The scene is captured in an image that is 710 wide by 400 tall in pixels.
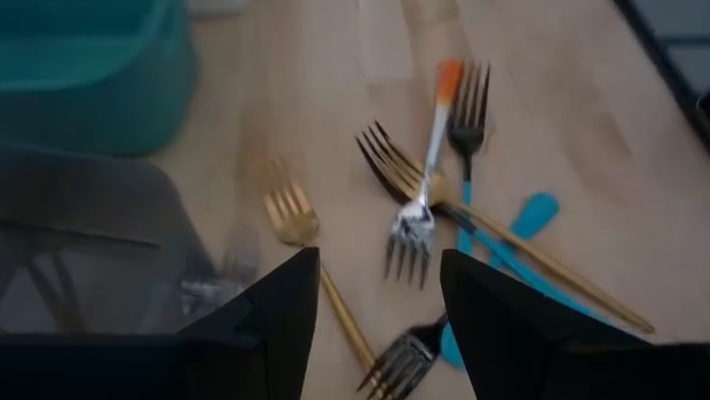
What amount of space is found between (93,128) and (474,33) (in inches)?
12.01

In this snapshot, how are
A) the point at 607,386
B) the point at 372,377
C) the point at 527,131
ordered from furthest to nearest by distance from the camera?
the point at 527,131
the point at 372,377
the point at 607,386

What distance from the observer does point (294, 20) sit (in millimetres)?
337

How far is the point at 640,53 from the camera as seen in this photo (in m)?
0.322

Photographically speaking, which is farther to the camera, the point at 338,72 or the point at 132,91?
the point at 338,72

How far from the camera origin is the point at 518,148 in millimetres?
269

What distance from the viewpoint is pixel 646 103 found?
0.960 ft

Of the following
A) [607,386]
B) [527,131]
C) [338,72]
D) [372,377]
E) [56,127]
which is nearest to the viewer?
[607,386]

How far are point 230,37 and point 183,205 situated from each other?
0.169 meters

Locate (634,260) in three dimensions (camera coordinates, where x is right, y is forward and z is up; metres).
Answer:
(0.173, 0.227, -0.038)

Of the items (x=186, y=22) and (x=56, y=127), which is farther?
(x=186, y=22)

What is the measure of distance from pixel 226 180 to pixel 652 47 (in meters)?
0.374

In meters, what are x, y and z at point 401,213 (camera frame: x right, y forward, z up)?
(0.029, 0.234, -0.009)

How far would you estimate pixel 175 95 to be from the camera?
0.249 m

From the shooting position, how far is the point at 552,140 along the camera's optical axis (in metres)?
0.273

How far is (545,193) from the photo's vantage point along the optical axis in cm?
25.1

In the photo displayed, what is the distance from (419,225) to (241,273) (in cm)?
11.2

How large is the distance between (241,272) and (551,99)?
265mm

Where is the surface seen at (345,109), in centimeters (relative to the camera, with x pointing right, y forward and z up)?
(-0.7, 28.4, 6.9)

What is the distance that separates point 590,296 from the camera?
214 millimetres

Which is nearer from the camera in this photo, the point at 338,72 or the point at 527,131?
the point at 527,131

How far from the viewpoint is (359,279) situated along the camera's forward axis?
0.710 feet

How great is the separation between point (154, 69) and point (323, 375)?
195 millimetres
